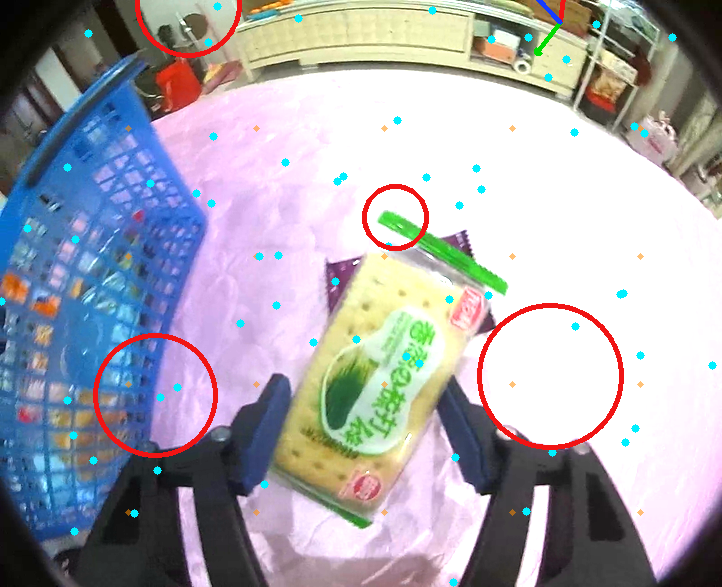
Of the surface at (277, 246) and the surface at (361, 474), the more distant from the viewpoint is the surface at (277, 246).
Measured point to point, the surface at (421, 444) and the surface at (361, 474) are 33mm apart.
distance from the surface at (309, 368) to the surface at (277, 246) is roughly 76mm
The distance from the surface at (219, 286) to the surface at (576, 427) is 216mm.
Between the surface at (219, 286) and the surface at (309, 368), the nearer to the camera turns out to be the surface at (309, 368).
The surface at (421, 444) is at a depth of 112mm.
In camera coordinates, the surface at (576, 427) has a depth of 104mm.
